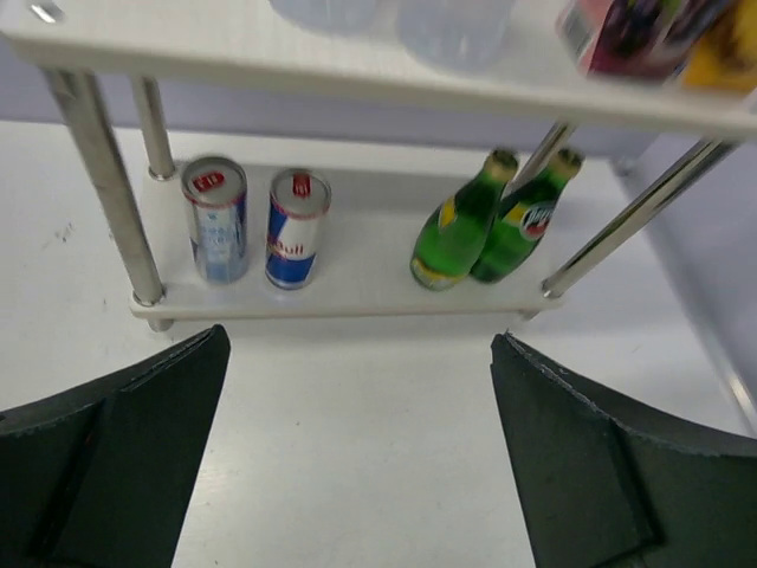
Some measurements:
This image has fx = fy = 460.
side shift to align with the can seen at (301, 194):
left by 6 cm
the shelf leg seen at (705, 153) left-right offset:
right by 27 cm
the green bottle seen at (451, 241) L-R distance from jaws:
right by 8 cm
